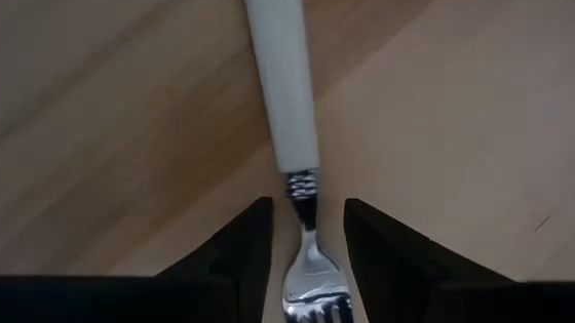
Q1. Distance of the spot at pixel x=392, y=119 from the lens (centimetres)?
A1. About 11 cm from the camera.

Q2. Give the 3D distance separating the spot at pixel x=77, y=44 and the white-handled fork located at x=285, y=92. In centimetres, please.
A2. ~6 cm

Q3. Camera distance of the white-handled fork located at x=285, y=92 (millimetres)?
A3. Close to 96 mm.

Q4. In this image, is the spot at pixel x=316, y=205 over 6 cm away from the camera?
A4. yep

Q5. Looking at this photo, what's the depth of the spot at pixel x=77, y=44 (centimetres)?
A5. 9 cm or so.

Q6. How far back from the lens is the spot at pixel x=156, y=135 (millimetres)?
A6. Approximately 94 mm.

